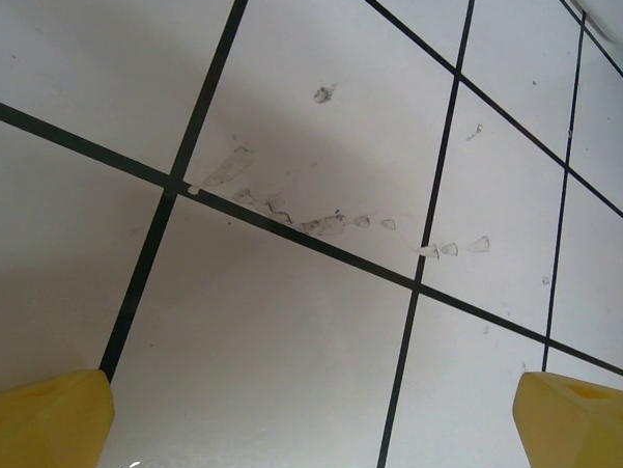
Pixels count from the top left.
Distance of pixel <202, 423> relative to pixel <301, 16>? Round it. Reply in plain English. The 3D distance between pixel <301, 16> and pixel <202, 423> comes to 13 cm.
Find the depth of pixel <280, 390>. Round it. Reply in plain English. In camera coordinates, pixel <280, 390> has a depth of 13 cm.
Determine whether pixel <48, 250> or pixel <301, 16> is closer to the camera. Reply in plain English. Looking at pixel <48, 250> and pixel <301, 16>, the camera sits closer to pixel <48, 250>.
Guess how far pixel <314, 448> is from the lens. Round it. Reply in plain English. The z-distance from the camera to pixel <314, 448> is 13 cm.
Which is at a greater distance from the camera, pixel <302, 22> or pixel <582, 71>? Reply in plain English. Comparing how far pixel <302, 22> and pixel <582, 71> are from the camera, the farther is pixel <582, 71>.
Depth to pixel <202, 423>, please. Round it. Reply in plain English. Looking through the camera, pixel <202, 423> is about 11 cm away.
